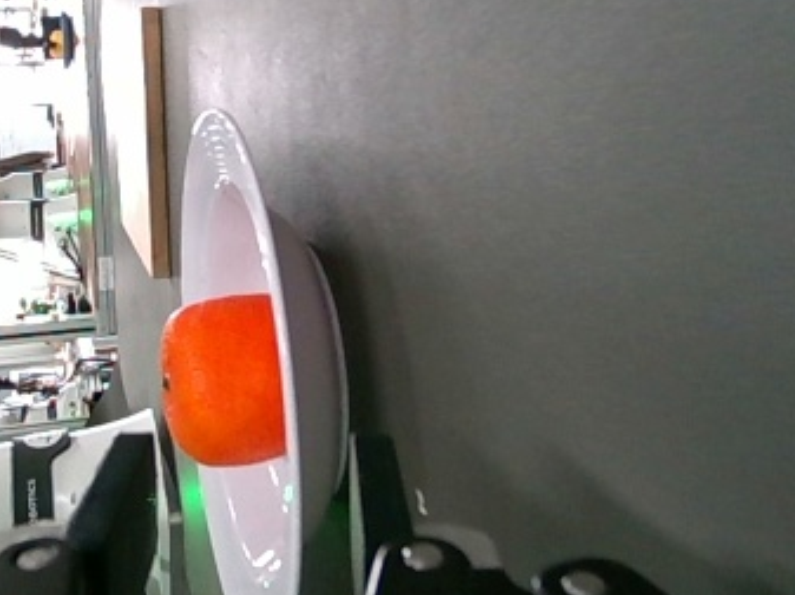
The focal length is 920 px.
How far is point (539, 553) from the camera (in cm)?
20.4
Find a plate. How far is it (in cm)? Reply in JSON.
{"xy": [239, 492], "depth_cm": 41.2}
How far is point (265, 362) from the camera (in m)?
0.324
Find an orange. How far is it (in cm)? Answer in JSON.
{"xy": [222, 383], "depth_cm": 32.3}
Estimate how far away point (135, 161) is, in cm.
90.2
